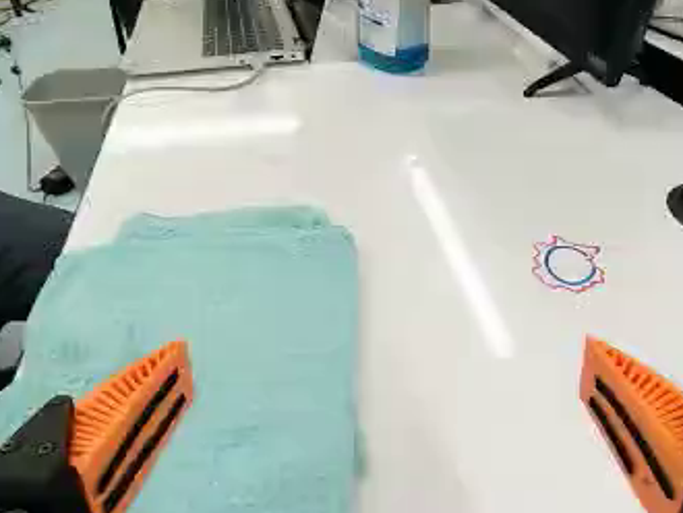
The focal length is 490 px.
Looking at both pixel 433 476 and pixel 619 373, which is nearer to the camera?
pixel 619 373

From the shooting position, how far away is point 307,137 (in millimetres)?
487

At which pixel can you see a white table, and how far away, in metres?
(495, 451), 0.239 metres

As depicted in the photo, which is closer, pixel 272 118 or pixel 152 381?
pixel 152 381

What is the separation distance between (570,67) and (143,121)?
458 mm

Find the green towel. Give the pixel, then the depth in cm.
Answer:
[216, 329], 29.9 cm

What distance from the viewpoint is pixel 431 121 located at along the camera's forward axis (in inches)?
19.88

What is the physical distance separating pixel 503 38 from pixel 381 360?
1.922 feet

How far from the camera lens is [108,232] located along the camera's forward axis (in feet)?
1.270

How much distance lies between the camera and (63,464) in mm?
119

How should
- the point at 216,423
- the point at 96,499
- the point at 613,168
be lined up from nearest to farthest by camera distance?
the point at 96,499 < the point at 216,423 < the point at 613,168

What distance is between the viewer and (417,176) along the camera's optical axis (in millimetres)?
425

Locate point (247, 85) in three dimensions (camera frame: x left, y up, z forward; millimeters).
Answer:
(109, 199, 582)

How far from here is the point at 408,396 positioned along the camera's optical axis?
0.265 metres

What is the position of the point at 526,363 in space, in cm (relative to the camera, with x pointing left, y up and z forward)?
(-10.6, -6.1, 27.7)

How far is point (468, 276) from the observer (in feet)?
1.086

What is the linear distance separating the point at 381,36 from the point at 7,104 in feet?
8.060

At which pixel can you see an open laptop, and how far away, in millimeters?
(203,32), 692 millimeters

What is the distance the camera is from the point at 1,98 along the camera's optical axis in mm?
2438

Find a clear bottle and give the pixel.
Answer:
[394,11]

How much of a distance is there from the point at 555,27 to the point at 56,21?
3732 mm
